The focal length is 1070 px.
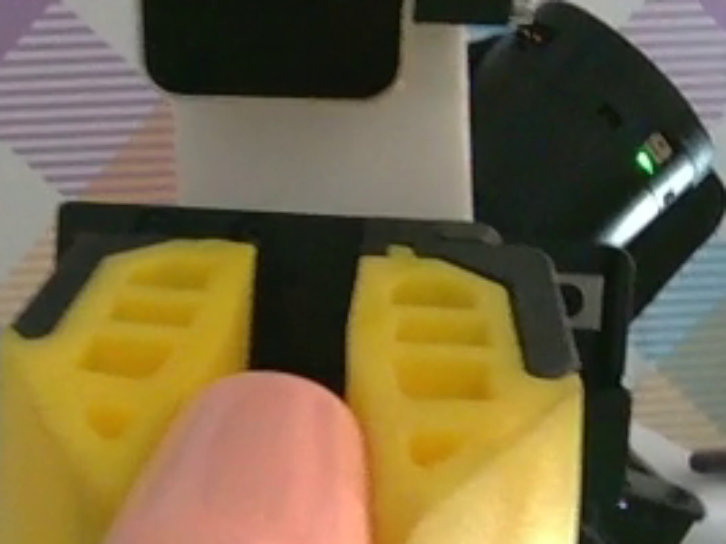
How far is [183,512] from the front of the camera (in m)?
0.075

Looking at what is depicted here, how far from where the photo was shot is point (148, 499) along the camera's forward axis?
8.0 cm

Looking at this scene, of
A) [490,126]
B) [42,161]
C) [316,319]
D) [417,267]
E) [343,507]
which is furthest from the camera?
[42,161]

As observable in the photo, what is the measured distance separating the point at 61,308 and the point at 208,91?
2.04 inches

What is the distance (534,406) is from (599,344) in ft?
0.220

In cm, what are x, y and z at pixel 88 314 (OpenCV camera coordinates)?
(-3.3, 0.5, 12.5)

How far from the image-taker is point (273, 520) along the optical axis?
0.076 m

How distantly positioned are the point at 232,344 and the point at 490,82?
134mm

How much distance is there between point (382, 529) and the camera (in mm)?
94

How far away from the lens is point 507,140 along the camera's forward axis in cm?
24.1

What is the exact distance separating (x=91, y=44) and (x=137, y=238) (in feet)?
1.717

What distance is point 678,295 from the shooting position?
0.717 metres

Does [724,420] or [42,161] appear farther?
[724,420]

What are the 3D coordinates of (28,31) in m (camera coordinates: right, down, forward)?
(-0.202, -0.146, 0.631)

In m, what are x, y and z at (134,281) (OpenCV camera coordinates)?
(-0.030, 0.001, 0.138)

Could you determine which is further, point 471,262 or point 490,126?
point 490,126

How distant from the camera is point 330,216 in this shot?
0.167 meters

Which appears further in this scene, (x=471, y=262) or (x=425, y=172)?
(x=425, y=172)

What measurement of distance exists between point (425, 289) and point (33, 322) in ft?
0.164

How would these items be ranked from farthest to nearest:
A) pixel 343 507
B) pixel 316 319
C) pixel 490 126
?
pixel 490 126 > pixel 316 319 > pixel 343 507

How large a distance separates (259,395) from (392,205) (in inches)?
3.65

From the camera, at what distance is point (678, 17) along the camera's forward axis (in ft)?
2.234

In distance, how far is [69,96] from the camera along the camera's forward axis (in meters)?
0.642
